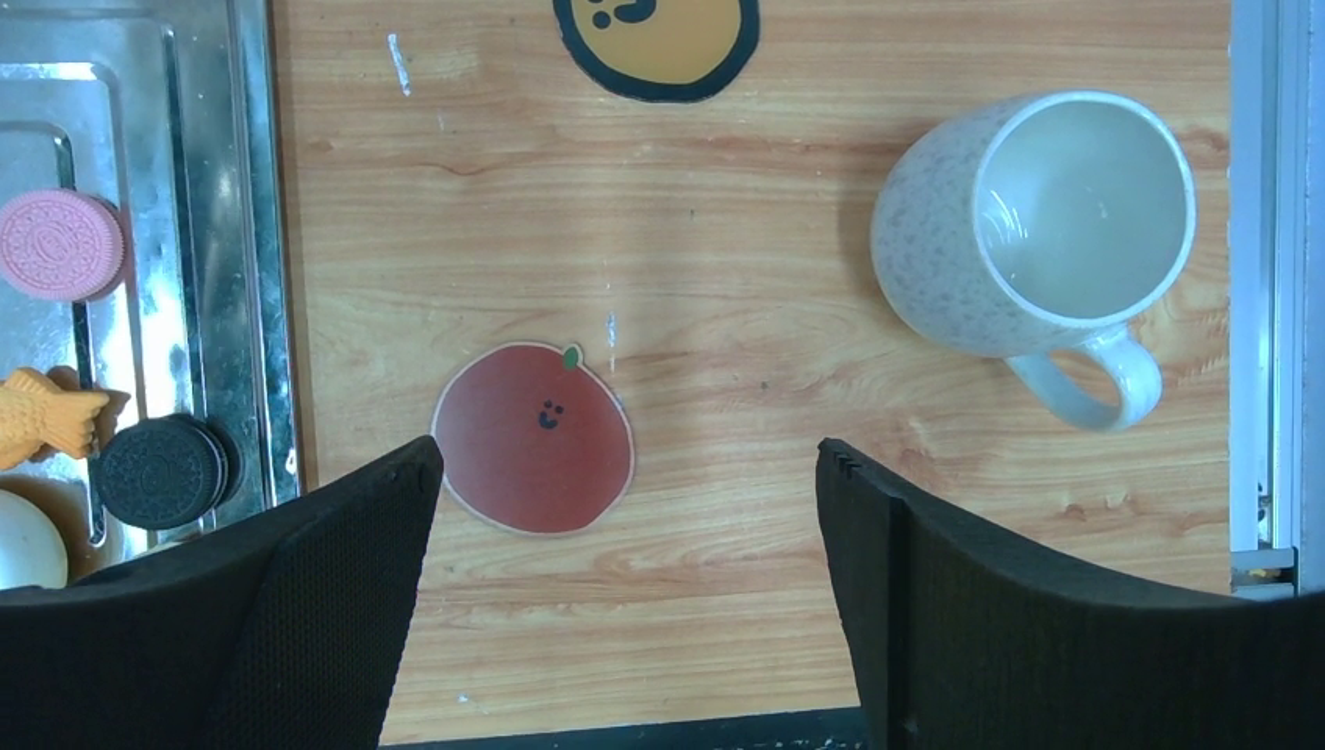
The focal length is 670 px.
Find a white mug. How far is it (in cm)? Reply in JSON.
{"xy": [1032, 217], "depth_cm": 28.6}
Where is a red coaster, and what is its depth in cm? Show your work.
Pixel: (533, 438)
Endpoints: (472, 361), (591, 522)
Apparent span = √((591 - 472)² + (522 - 361)²) = 200 px
True span ≈ 8.7 cm
Distance from the camera = focal length × true span / apparent span = 670 × 8.7 / 200 = 29.1 cm
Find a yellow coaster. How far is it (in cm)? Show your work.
Pixel: (657, 30)
Endpoints: (569, 51), (753, 51)
Apparent span = 753 - 569 = 184 px
True span ≈ 8.0 cm
Distance from the camera = focal length × true span / apparent span = 670 × 8.0 / 184 = 29.1 cm
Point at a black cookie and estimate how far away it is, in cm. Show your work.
Pixel: (161, 469)
Endpoints: (134, 425), (198, 519)
Apparent span = √((198 - 134)² + (519 - 425)²) = 114 px
True span ≈ 4.5 cm
Distance from the camera = focal length × true span / apparent span = 670 × 4.5 / 114 = 26.4 cm
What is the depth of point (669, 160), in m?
0.29
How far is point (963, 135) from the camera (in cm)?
22.9
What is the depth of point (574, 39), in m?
0.28
